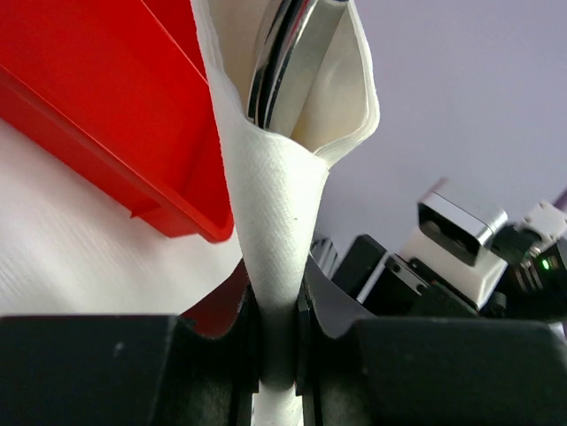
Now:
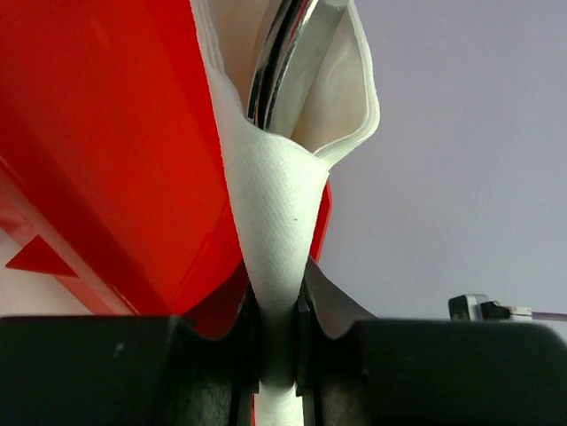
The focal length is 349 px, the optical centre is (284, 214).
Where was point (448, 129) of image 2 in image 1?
out of view
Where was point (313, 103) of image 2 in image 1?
moved
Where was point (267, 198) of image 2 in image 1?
moved
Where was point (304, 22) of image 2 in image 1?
moved
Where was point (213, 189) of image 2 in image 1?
[142, 83]
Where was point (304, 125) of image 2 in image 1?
moved
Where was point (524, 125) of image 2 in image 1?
out of view
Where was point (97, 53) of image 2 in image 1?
out of view
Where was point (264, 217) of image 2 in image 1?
moved
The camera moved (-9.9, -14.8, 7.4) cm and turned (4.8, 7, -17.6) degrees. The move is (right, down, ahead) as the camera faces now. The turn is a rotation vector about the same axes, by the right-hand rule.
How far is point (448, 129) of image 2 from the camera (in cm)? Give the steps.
Match in image 1: out of view, so can't triangulate
Depth by eye ≈ 52.1 cm
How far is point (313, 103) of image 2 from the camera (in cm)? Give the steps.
Match in image 1: it moved, so can't triangulate
Depth by eye ≈ 8.8 cm
